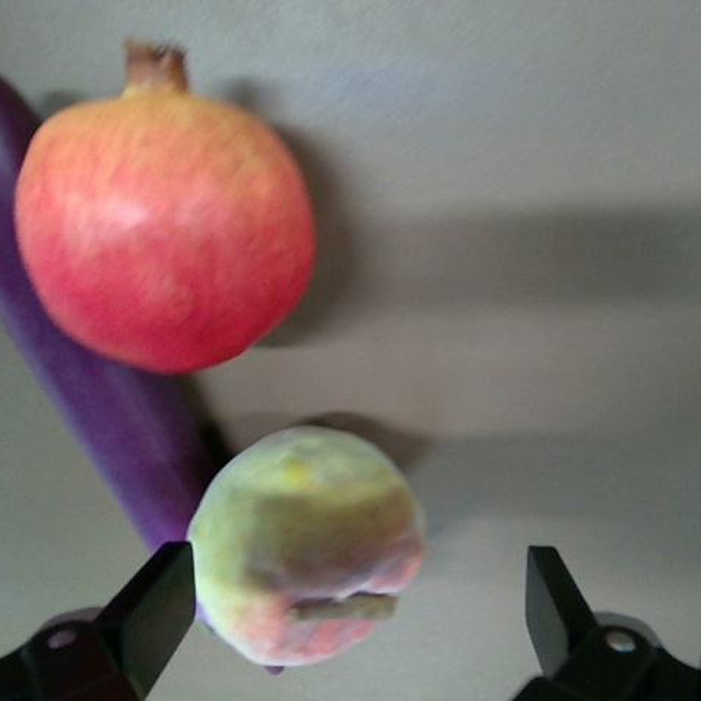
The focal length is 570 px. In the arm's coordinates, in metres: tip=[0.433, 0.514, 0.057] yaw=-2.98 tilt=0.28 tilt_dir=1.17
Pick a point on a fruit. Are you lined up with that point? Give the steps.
Fruit: pixel (305, 536)
Where the gripper would land: (370, 540)
Offset right in the image ≈ -0.018 m
Offset up in the image ≈ 0.005 m
Image right, in the arm's axes = (cos(yaw), sin(yaw)) = (cos(-2.98), sin(-2.98)) = (-0.987, -0.161)
Image up, in the arm's axes = (-sin(yaw), cos(yaw)) = (0.161, -0.987)
Move = offset right × image right + offset up × image up = -0.018 × (-0.987, -0.161) + 0.005 × (0.161, -0.987) = (0.019, -0.002) m
Goal = tip + move = (0.433, 0.514) + (0.019, -0.002) = (0.452, 0.512) m
Distance to move = √(0.019² + (-0.002)²) = 0.019 m
Lined up (within 0.02 m)? 0.019 < 0.02, so yes
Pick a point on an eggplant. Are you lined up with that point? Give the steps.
Eggplant: pixel (127, 415)
Where the gripper would land: (370, 540)
Offset right in the image ≈ -0.090 m
Offset up in the image ≈ 0.026 m
Image right, in the arm's axes = (cos(yaw), sin(yaw)) = (cos(-2.98), sin(-2.98)) = (-0.987, -0.161)
Image up, in the arm's axes = (-sin(yaw), cos(yaw)) = (0.161, -0.987)
Move = offset right × image right + offset up × image up = -0.090 × (-0.987, -0.161) + 0.026 × (0.161, -0.987) = (0.093, -0.011) m
Goal = tip + move = (0.433, 0.514) + (0.093, -0.011) = (0.526, 0.503) m
Distance to move = √(0.093² + (-0.011)²) = 0.094 m
Lined up (within 0.02 m)? 0.094 ≥ 0.02, so no
